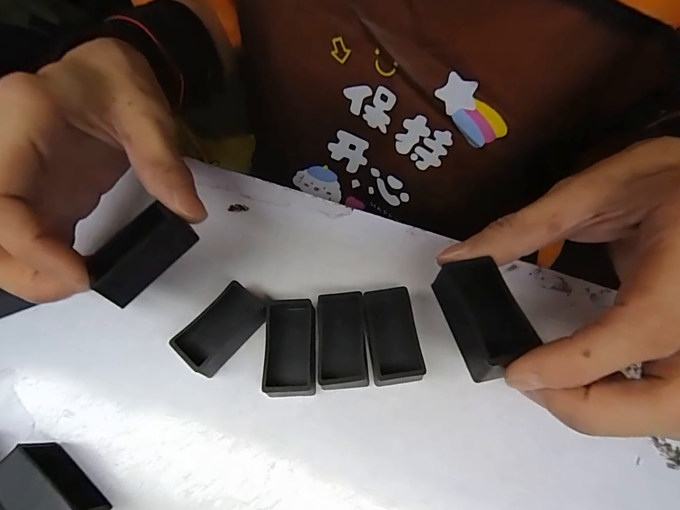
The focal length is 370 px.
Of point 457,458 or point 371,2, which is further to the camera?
point 371,2

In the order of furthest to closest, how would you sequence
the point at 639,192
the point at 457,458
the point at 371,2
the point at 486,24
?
the point at 371,2 > the point at 486,24 > the point at 457,458 > the point at 639,192

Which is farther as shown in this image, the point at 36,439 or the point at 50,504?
the point at 36,439

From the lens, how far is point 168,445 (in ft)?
0.55

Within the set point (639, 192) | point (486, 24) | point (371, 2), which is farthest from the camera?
point (371, 2)

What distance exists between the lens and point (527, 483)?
15.5 centimetres

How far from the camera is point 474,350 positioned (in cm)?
12.7

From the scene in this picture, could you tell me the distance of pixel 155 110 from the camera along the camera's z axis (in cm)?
16.5

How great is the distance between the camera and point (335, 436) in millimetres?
166

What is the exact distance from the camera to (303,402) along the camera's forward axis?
17.2cm

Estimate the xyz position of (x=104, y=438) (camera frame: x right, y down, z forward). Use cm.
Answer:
(-10.8, 8.4, 16.9)

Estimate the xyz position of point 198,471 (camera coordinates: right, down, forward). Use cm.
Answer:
(-6.2, 9.5, 16.2)

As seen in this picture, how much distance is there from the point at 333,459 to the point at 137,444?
0.09 meters

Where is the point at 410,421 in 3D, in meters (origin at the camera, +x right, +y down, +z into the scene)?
(0.032, 0.076, 0.167)

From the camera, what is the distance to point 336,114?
27.0 cm

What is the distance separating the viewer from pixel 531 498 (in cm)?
15.4

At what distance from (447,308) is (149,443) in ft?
0.48

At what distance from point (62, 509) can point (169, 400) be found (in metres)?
0.05

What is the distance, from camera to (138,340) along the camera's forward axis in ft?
0.61

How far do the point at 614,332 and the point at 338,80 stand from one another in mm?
216

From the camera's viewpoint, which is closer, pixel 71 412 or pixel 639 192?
pixel 639 192

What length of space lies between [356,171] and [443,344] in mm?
176

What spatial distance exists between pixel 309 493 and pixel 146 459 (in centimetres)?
7.5
